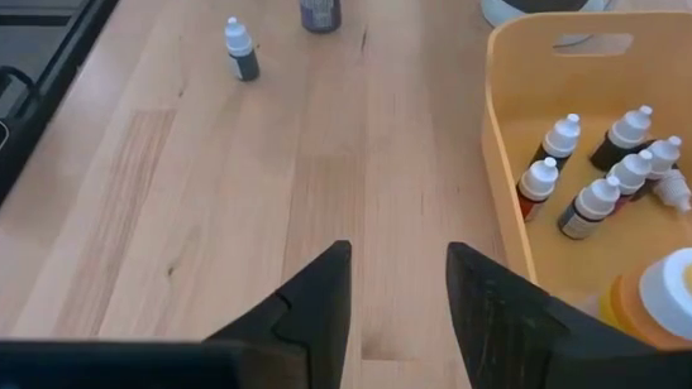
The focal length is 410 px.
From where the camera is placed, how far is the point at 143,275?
23.4 centimetres

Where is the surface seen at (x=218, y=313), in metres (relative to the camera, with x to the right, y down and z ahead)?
(-0.067, 0.064, 0.220)

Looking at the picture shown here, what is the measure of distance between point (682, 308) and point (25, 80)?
1.363 feet

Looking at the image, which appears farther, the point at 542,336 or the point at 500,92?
the point at 500,92

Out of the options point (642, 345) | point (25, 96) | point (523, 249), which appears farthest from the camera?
point (25, 96)

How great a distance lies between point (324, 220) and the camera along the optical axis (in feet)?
0.816

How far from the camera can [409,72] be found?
32.0 cm

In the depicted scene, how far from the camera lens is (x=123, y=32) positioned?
0.363 metres

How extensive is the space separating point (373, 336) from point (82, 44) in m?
0.339

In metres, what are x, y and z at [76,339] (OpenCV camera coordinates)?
(-0.139, 0.075, 0.216)

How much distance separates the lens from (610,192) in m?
0.202

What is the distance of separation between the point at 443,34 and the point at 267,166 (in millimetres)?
192

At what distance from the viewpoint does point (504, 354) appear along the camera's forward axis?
0.075 metres

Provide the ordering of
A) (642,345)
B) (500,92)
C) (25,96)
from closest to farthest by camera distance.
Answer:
(642,345), (500,92), (25,96)

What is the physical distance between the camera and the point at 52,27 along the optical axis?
14.29 inches

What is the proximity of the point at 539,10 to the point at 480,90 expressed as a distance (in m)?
0.072

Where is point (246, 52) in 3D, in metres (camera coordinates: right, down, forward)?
(-0.071, -0.102, 0.298)

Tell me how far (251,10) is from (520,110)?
25.2 centimetres

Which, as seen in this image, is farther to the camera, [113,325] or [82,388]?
[113,325]

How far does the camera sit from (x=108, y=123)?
0.990 feet

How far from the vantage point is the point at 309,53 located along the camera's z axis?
0.337m

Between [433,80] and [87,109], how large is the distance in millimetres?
259

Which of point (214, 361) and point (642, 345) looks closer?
point (214, 361)
